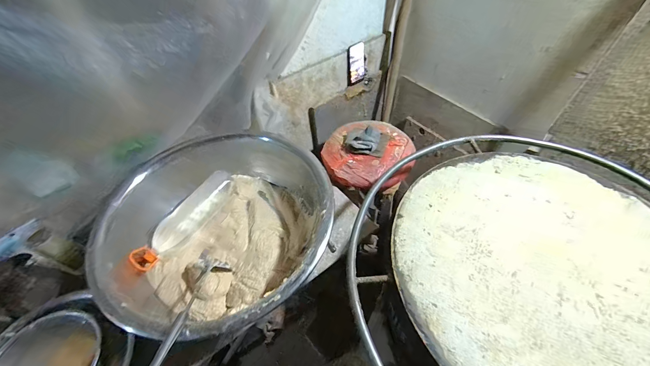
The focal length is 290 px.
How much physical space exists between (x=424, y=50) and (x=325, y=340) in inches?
50.82

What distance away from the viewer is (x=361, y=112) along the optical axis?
1.339 m

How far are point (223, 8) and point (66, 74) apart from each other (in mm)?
411

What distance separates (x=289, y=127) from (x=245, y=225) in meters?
0.468

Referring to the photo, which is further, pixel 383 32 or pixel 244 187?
pixel 383 32

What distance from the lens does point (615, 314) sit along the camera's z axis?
508mm

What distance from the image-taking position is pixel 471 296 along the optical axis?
0.540 m

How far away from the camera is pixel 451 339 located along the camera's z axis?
0.498 meters

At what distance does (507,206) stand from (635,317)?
0.272m

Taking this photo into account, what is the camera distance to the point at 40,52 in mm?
613

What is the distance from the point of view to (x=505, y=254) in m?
0.589

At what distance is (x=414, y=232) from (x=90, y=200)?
93.8cm

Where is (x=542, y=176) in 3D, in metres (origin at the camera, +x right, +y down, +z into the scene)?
(0.552, -0.017, 0.726)

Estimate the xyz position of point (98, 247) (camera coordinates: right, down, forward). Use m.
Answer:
(-0.563, 0.161, 0.711)

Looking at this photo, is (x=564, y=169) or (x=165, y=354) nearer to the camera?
(x=165, y=354)

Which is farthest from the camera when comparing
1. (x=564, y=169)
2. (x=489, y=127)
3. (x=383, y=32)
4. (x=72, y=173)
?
(x=383, y=32)

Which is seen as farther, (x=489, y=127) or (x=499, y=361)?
(x=489, y=127)

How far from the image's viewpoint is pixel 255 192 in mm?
975

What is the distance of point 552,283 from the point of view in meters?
0.550

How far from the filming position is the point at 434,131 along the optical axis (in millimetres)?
1272

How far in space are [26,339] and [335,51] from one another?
3.908ft

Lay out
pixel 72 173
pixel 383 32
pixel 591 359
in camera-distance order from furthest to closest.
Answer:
pixel 383 32
pixel 72 173
pixel 591 359

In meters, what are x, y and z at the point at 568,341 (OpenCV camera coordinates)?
(0.415, 0.269, 0.487)
